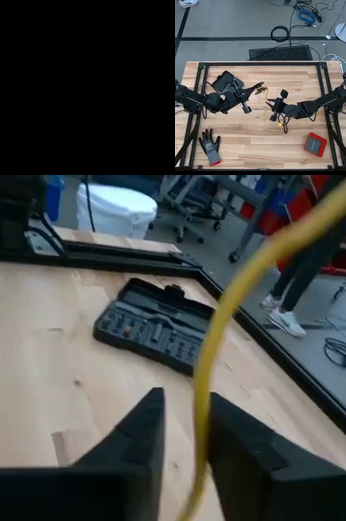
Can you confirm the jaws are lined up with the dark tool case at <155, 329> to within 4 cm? no
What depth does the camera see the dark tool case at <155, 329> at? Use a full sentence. From where the picture was taken, the dark tool case at <155, 329> is about 42.7 cm away.
